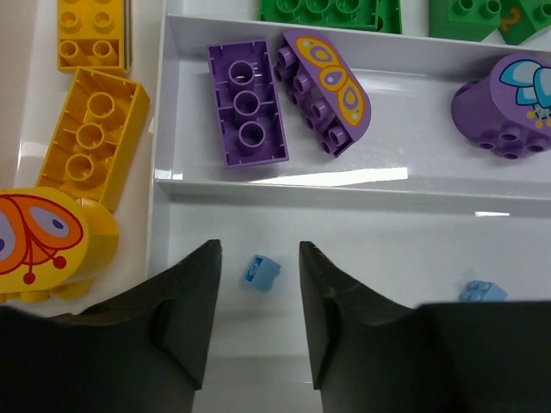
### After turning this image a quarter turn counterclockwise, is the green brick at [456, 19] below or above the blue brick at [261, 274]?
above

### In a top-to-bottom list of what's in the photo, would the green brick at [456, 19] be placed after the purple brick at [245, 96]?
no

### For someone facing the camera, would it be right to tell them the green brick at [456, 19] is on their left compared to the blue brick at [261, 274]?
yes

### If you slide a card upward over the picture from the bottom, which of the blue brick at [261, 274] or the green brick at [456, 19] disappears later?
the green brick

